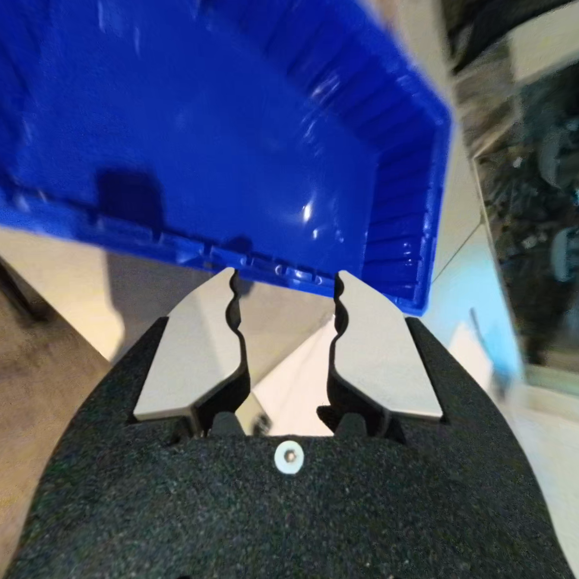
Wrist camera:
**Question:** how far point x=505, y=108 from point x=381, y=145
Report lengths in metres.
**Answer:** Straight line: 3.380 m.

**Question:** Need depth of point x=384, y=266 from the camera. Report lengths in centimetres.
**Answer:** Looks like 34.9 cm.

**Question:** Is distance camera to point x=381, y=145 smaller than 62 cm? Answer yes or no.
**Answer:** yes

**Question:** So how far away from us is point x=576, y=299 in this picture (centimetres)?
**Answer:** The depth is 254.0 cm.

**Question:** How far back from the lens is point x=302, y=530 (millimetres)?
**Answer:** Approximately 40 mm.

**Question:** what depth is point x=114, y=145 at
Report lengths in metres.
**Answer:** 0.211 m or so.

